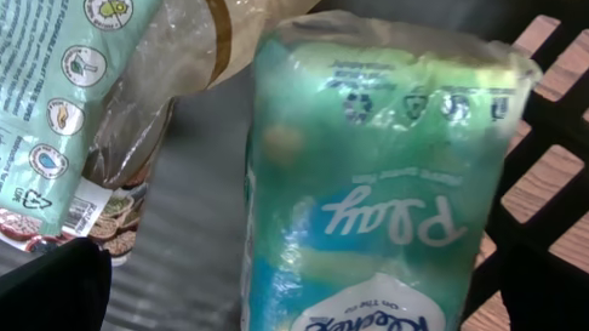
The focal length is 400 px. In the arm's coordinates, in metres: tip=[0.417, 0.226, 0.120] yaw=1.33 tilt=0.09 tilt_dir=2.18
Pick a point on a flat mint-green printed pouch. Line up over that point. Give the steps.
Flat mint-green printed pouch: at (12, 62)
Where the gripper would land: (288, 262)
Gap right in the picture ≈ -0.093 m
Gap up in the picture ≈ 0.035 m
Picture right, in the arm's axes = (cos(yaw), sin(yaw)) = (cos(1.33), sin(1.33)) = (0.238, 0.971)
Picture up, in the arm's axes = (-sin(yaw), cos(yaw)) = (-0.971, 0.238)
Move = gap right × picture right + gap up × picture up = -0.093 × (0.238, 0.971) + 0.035 × (-0.971, 0.238) = (-0.056, -0.082) m
Target = tip + move = (0.417, 0.226) + (-0.056, -0.082) = (0.361, 0.144) m
Length of the move = √((-0.056)² + (-0.082)²) = 0.099 m
Lined up before moving (within 0.02 m)? 0.099 ≥ 0.02, so no
